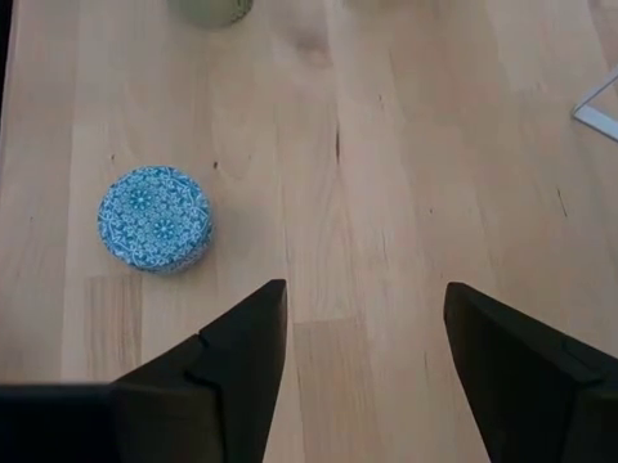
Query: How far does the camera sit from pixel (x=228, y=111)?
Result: 12.1 in.
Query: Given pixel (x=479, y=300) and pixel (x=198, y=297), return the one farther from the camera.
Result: Pixel (x=198, y=297).
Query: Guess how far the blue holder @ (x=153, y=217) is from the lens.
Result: 9.5 in.
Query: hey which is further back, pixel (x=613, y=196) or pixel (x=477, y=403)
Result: Pixel (x=613, y=196).
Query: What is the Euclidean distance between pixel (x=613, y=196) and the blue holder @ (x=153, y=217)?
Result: 12.9 in.
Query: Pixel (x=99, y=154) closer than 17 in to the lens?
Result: Yes.
